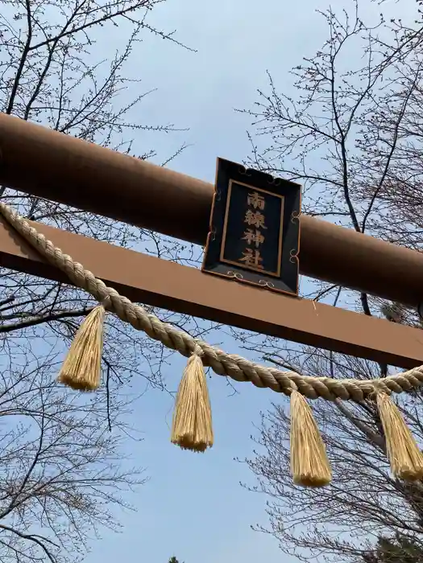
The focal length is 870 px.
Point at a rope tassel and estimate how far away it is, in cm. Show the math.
Position in the image: (192, 408)
Edges: (192, 449), (196, 347)
Apparent size = sqrt((196 - 192)^2 + (449 - 347)^2) = 102 px
Actual size: about 45.3 cm
Depth = focal length * actual size / apparent size = 870 * 45.3 / 102 = 386.4 cm
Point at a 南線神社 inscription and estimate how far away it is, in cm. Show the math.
Position in the image: (254, 229)
Edges: (239, 165), (270, 289)
Apparent size = sqrt((270 - 239)^2 + (289 - 165)^2) = 128 px
Actual size: about 70.0 cm
Depth = focal length * actual size / apparent size = 870 * 70.0 / 128 = 475.8 cm
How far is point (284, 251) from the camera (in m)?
4.782
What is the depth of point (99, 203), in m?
4.591
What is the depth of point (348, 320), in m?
4.695
